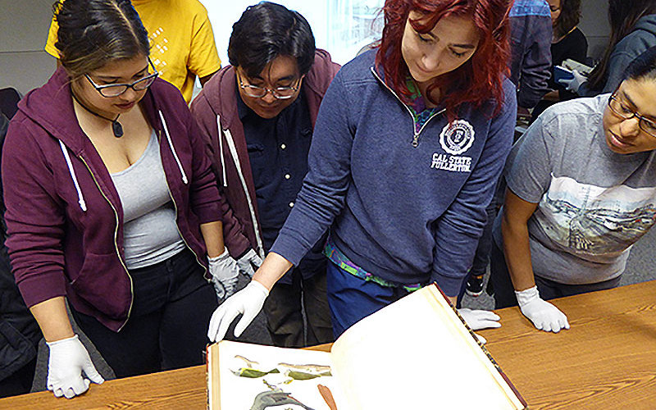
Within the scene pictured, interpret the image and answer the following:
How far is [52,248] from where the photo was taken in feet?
3.17

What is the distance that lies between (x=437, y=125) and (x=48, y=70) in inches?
104

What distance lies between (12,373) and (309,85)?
3.24 ft

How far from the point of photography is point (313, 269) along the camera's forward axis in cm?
139

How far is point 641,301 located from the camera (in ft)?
3.73

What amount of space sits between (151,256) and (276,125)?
46 cm

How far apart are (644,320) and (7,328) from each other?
1414 mm

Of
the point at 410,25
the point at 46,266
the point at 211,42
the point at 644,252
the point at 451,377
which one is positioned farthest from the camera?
the point at 644,252

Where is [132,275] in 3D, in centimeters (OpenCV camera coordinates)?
(-44, 16, 109)

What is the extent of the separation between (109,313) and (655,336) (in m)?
1.19

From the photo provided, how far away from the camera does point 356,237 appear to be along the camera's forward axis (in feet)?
3.37

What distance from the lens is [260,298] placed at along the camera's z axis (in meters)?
0.92

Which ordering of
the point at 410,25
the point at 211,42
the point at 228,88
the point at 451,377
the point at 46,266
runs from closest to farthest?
1. the point at 451,377
2. the point at 410,25
3. the point at 46,266
4. the point at 228,88
5. the point at 211,42

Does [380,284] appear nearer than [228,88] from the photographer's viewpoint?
Yes

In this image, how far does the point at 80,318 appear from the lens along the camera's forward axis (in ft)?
3.66

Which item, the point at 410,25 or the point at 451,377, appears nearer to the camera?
the point at 451,377

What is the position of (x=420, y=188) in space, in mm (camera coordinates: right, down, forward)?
(177, -32, 924)

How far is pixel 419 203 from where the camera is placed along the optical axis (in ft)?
3.07

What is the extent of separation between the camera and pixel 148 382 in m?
0.89

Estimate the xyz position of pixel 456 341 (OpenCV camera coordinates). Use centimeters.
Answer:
(18, 19, 68)

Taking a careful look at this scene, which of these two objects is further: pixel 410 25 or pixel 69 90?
pixel 69 90

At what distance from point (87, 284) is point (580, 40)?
8.67ft

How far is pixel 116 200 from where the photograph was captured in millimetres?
977
